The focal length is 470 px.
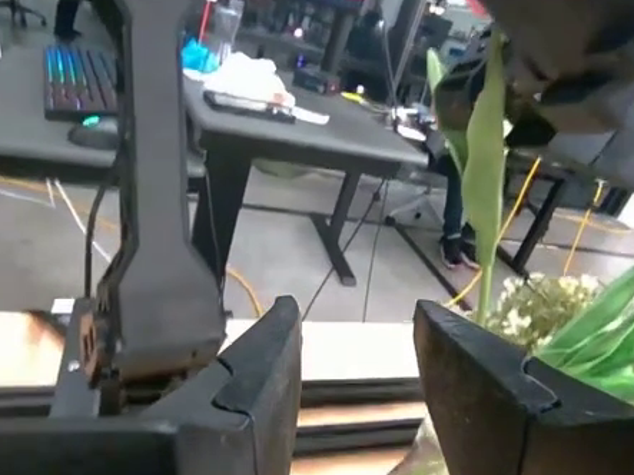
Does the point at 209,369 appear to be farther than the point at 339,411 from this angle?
No

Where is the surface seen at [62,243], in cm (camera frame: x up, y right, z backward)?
(-2.7, -107.7, -196.1)

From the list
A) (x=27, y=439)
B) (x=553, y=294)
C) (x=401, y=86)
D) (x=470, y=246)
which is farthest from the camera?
(x=401, y=86)

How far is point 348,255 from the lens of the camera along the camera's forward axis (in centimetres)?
260.7

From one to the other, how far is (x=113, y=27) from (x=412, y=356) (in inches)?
18.61

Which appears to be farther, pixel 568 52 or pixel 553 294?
pixel 553 294

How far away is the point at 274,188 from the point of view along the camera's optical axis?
10.143 ft

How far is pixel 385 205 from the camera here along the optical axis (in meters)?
3.286

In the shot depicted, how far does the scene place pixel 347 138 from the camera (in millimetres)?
866

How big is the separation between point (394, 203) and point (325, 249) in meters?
0.941

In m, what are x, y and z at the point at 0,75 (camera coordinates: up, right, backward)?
(0.302, -0.589, -0.859)

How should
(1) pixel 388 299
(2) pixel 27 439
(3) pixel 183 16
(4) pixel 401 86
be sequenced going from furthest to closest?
1. (4) pixel 401 86
2. (1) pixel 388 299
3. (3) pixel 183 16
4. (2) pixel 27 439

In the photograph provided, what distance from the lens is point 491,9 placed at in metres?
0.127

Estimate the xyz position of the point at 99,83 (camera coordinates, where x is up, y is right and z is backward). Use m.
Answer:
(0.298, -0.421, -0.895)

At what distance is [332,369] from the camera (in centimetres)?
51.7

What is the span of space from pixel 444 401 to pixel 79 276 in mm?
1960

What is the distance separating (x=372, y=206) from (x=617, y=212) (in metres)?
3.068

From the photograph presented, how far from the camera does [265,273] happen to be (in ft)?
7.239

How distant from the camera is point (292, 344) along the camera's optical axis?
0.278 ft

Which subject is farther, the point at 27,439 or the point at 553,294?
the point at 553,294

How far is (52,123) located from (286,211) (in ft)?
7.047

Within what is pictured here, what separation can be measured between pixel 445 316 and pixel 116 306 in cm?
24.4

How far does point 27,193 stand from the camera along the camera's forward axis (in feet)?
7.283
